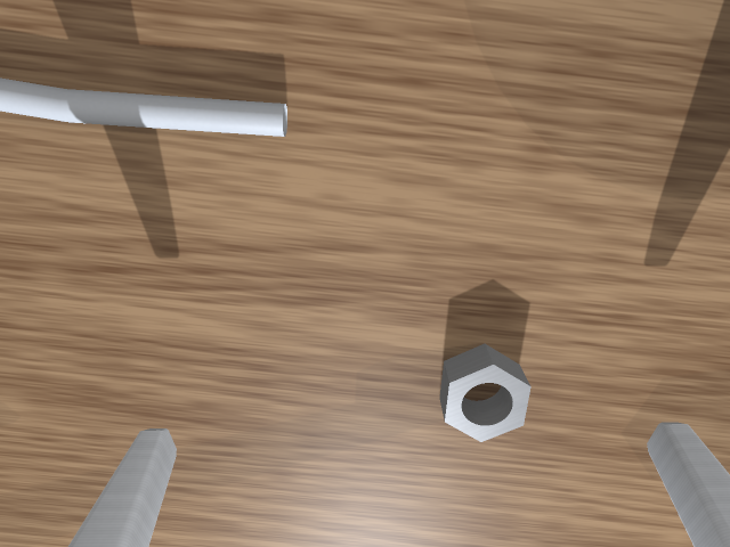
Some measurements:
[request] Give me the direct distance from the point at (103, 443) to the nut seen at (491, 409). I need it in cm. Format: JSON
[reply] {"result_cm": 10.5}
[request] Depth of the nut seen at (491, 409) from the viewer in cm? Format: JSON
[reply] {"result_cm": 13.1}
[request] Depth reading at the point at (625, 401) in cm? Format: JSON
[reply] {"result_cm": 13.5}
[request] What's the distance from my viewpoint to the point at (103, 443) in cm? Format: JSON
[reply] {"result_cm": 14.1}
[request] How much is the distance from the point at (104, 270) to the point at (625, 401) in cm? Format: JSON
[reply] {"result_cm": 13.5}
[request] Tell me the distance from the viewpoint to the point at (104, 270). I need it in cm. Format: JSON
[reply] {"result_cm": 12.3}
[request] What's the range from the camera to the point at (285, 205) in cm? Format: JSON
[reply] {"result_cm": 11.7}
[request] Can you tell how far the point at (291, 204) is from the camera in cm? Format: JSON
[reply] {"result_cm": 11.7}
